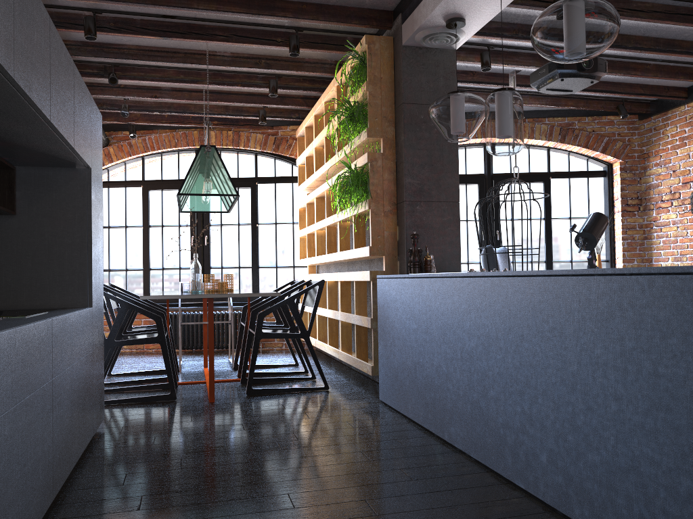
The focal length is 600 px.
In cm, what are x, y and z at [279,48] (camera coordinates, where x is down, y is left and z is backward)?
(-177, 56, -495)

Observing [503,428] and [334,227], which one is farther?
[334,227]

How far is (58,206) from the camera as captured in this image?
10.0 feet

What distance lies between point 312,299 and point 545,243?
374 centimetres

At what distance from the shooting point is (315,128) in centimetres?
599

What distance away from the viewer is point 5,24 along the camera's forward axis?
5.42 ft

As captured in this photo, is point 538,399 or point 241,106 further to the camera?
point 241,106

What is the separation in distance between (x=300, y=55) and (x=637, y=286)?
4.06 m

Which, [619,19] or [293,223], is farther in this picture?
[293,223]

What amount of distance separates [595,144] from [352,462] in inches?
218

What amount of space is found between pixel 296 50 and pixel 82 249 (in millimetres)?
2318

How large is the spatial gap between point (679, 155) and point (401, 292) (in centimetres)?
445

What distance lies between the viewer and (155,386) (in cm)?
458

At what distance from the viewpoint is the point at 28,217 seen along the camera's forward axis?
9.92 ft

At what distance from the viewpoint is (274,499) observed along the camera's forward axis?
225 centimetres

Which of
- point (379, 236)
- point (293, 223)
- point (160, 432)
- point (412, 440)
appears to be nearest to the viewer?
point (412, 440)

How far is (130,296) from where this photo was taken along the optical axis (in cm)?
485

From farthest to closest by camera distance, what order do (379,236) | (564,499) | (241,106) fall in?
(241,106)
(379,236)
(564,499)

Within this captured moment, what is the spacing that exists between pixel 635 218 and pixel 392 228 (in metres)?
4.01

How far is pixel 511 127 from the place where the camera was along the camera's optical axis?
10.0ft

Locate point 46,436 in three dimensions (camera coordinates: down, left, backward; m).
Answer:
(0.60, 1.03, -2.07)

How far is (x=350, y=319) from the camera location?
4.67 m

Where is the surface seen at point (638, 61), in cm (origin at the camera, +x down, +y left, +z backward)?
(-182, -262, -539)
